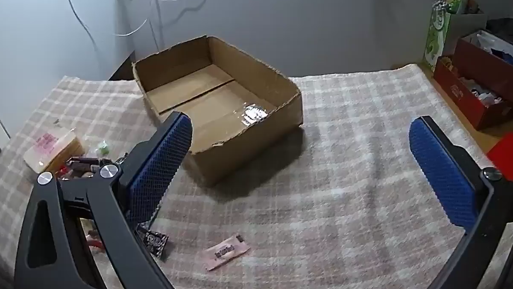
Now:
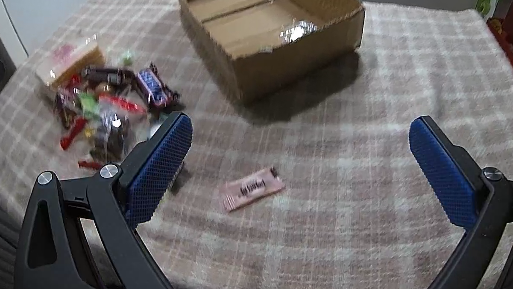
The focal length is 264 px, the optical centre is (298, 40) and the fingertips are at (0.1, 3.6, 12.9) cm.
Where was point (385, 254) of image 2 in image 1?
out of view
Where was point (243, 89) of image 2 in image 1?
[205, 175]
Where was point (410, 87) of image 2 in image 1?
[350, 153]
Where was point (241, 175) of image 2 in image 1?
[214, 243]
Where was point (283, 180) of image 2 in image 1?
[248, 244]
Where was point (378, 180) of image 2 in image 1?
[325, 236]
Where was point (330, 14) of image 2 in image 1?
[274, 98]
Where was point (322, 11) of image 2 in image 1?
[267, 94]
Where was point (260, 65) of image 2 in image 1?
[215, 155]
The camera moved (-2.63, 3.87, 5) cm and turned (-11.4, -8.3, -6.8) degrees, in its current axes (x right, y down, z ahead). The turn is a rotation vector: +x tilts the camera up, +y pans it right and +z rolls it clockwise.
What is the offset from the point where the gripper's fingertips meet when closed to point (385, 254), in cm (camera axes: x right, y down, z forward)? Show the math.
In image 1: out of view, so can't triangulate
Estimated depth ≈ 13.5 cm
Right of the camera ≈ 6.3 cm
Down from the camera ≈ 15.3 cm
Offset = (right, down, depth) - fingertips = (6.3, 15.3, 13.5) - (0.1, 3.6, 12.9) = (6.2, 11.7, 0.6) cm
Is that point where the fingertips would close? no
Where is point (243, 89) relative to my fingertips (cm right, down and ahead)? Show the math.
In image 1: (205, 175)
Lens distortion: too large to triangulate
Estimated depth ≈ 23.7 cm
Right of the camera ≈ -5.1 cm
Down from the camera ≈ 4.4 cm
Offset = (right, down, depth) - fingertips = (-5.1, 4.4, 23.7) - (0.1, 3.6, 12.9) = (-5.2, 0.8, 10.8) cm
Is that point where the fingertips would close? no
